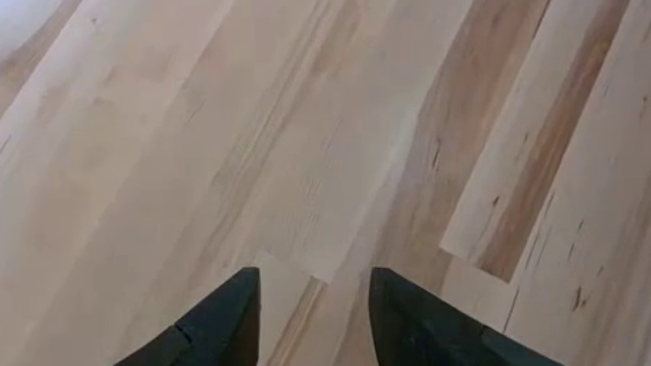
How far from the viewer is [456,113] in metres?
0.290

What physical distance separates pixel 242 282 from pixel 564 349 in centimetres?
23.5

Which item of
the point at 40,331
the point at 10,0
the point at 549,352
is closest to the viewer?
the point at 40,331

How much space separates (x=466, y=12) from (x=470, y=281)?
16.9cm

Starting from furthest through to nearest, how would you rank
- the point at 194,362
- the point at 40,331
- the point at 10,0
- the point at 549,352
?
1. the point at 10,0
2. the point at 549,352
3. the point at 40,331
4. the point at 194,362

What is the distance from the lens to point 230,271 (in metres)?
0.254

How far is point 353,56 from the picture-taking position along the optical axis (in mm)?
293

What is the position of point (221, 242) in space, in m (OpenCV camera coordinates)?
(-0.060, 0.034, 0.257)

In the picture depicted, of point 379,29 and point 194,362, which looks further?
point 379,29

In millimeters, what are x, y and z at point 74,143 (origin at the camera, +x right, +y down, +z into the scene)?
(-150, -24, 264)

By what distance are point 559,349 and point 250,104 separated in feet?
0.732

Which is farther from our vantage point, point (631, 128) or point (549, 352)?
point (631, 128)

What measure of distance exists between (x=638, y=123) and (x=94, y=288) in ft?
1.101

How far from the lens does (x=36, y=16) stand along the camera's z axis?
11.08 inches

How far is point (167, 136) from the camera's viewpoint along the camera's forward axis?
27.0 cm

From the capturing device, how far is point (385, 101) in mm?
288

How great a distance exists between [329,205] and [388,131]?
0.189ft

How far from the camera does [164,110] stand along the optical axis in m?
0.274

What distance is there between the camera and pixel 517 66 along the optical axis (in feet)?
0.989

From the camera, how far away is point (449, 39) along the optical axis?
0.302m

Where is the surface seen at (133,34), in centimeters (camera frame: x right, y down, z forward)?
(-12.1, -9.3, 28.4)

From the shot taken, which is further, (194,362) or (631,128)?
(631,128)

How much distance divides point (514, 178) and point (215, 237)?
178mm
